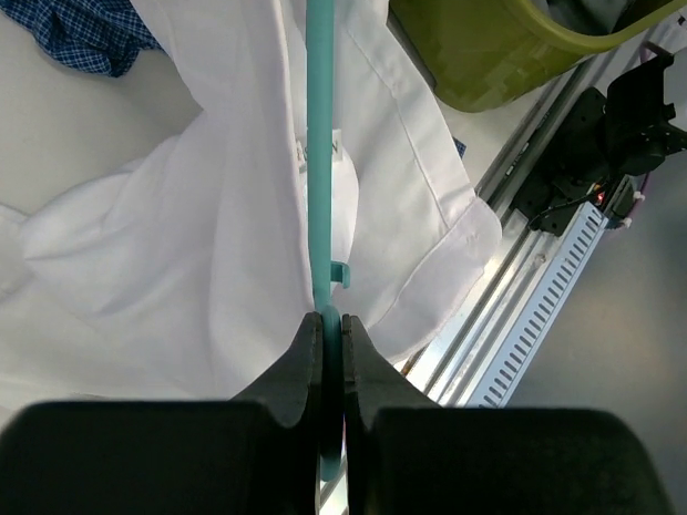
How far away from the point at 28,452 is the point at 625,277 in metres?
0.610

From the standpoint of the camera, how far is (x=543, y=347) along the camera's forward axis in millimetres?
474

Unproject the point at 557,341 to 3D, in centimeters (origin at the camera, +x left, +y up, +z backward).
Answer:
(-24.1, -9.5, -48.1)

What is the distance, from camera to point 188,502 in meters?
0.029

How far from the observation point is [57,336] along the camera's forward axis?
0.351m

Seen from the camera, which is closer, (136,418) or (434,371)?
(136,418)

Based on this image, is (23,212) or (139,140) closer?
(23,212)

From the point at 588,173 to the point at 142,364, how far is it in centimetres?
49.0

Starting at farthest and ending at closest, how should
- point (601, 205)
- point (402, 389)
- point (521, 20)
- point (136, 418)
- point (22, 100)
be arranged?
1. point (601, 205)
2. point (22, 100)
3. point (521, 20)
4. point (402, 389)
5. point (136, 418)

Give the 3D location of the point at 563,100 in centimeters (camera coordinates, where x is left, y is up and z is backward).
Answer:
(-27.1, 19.4, -53.1)

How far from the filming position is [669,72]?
36.2 cm

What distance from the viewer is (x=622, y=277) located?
0.518 metres

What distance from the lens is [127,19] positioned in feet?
1.159

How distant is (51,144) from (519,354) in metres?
0.495

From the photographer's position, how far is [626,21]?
1.338ft

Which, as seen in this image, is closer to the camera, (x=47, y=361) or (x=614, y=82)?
(x=47, y=361)

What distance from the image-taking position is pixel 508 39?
355 millimetres

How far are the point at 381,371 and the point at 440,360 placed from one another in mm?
372

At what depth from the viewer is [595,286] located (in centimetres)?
50.5

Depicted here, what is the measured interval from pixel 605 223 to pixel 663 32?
0.300 meters

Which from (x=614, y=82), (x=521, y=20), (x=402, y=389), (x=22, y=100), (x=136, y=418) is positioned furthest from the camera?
(x=614, y=82)

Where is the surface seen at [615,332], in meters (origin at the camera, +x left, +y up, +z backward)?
(-0.321, -0.089, -0.504)

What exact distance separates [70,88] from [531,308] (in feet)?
1.656
